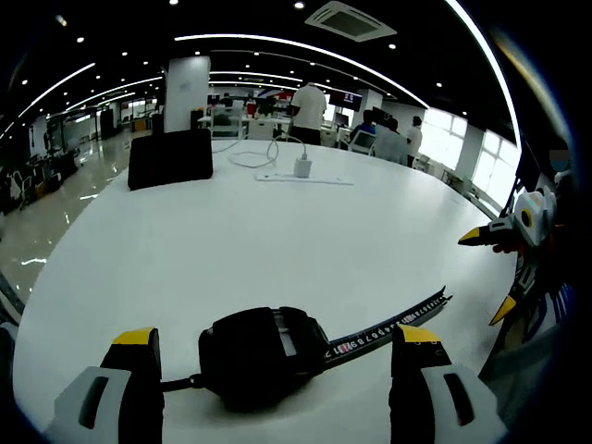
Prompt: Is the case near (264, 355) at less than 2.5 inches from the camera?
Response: no

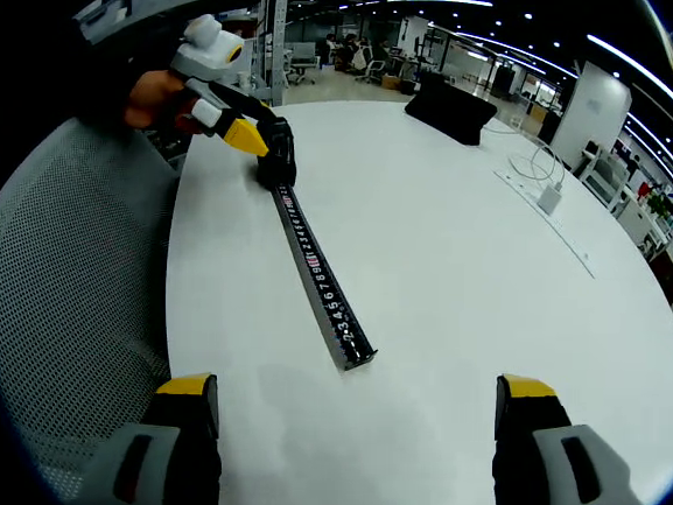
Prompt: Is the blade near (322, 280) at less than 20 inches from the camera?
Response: yes

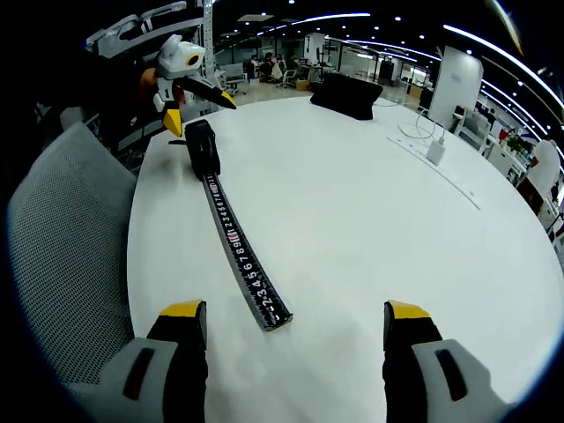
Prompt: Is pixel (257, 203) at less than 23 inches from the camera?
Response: yes

